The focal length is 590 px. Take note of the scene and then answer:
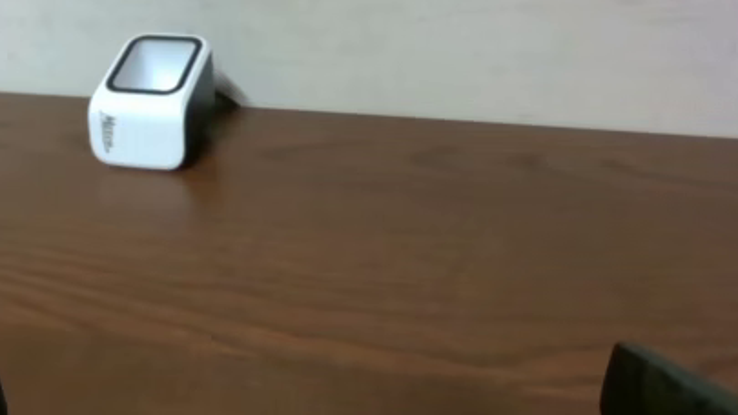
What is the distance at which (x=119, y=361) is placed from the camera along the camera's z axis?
1.035ft

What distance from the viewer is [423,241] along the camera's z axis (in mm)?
432

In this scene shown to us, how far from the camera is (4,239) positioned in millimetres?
401

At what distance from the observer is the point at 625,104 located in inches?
23.26

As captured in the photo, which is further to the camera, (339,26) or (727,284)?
(339,26)

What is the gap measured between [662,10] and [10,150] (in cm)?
60.6

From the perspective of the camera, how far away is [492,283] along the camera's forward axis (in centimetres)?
39.6

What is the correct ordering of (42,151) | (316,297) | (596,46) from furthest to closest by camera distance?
(596,46) → (42,151) → (316,297)

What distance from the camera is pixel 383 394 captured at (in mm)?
311

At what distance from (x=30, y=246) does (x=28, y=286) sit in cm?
4.8

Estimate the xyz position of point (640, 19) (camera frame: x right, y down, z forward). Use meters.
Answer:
(0.238, -0.168, 0.550)

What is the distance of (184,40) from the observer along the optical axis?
0.525 meters

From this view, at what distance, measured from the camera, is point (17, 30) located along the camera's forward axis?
0.601 meters

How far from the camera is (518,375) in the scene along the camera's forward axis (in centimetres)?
32.9

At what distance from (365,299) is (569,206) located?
19.9cm

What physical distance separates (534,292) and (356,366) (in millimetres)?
132

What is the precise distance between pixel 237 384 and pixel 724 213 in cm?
38.8

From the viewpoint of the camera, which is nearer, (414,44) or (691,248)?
(691,248)

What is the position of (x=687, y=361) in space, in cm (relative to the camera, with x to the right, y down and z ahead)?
(17.2, 8.4, 34.7)

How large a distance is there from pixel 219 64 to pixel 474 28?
25.8cm

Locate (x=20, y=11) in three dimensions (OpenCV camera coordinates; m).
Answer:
(-0.376, -0.213, 0.590)

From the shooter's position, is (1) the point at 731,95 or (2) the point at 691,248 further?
(1) the point at 731,95

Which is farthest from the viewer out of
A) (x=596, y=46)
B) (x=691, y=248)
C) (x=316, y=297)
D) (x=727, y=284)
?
(x=596, y=46)
